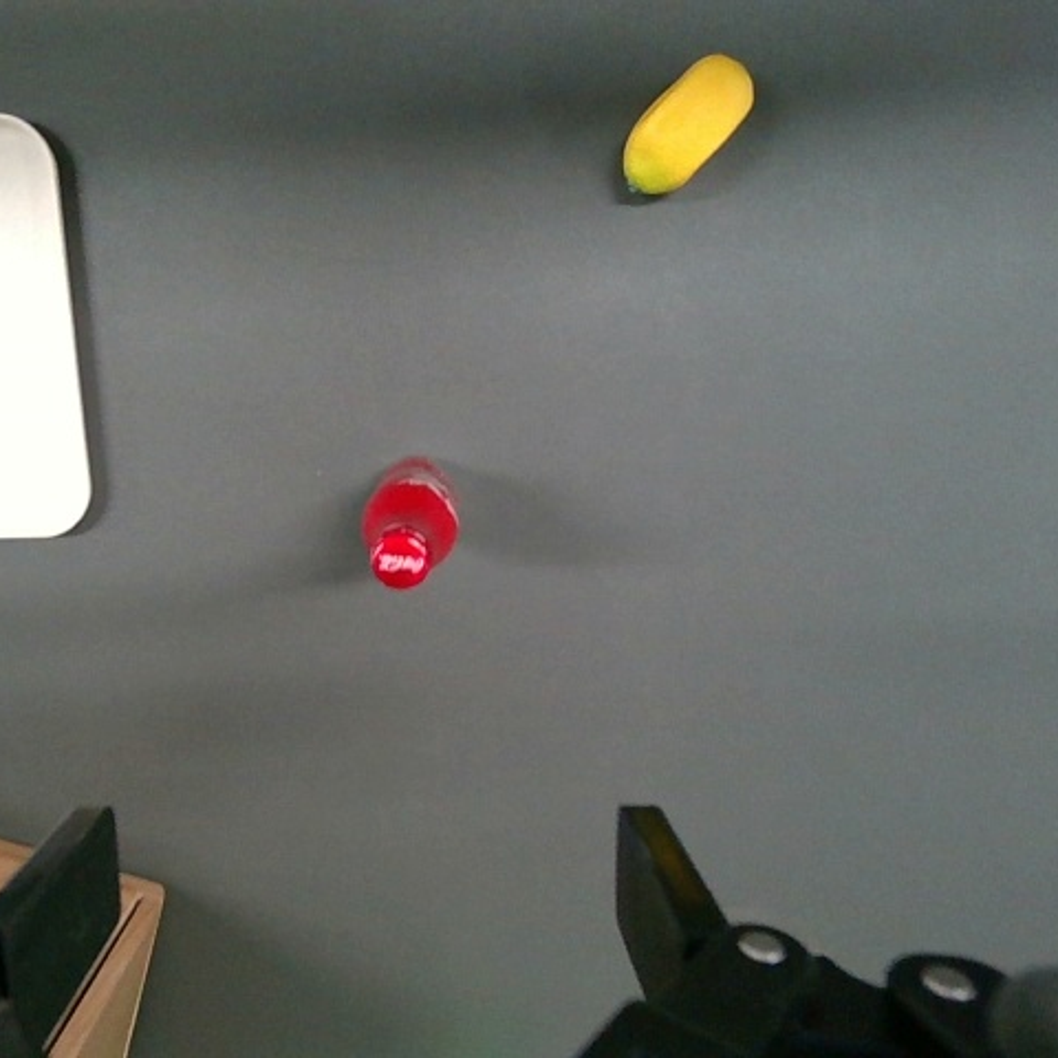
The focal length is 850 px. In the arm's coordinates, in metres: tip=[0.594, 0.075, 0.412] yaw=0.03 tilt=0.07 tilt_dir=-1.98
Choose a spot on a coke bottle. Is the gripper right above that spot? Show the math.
Coke bottle: pixel (411, 523)
Spot straight below the gripper: (406, 553)
Gap right in the image ≈ 0.001 m
Gap up in the image ≈ 0.009 m
Image right, in the arm's axes = (cos(yaw), sin(yaw)) = (cos(0.03), sin(0.03)) = (1.000, 0.030)
Image up, in the arm's axes = (-sin(yaw), cos(yaw)) = (-0.030, 1.000)
Move = gap right × image right + gap up × image up = 0.001 × (1.000, 0.030) + 0.009 × (-0.030, 1.000) = (0.001, 0.009) m
New position = tip + move = (0.594, 0.075) + (0.001, 0.009) = (0.595, 0.084) m
Length of the move = √(0.001² + 0.009²) = 0.009 m
Lined up (within 0.02 m)? 0.009 < 0.02, so yes
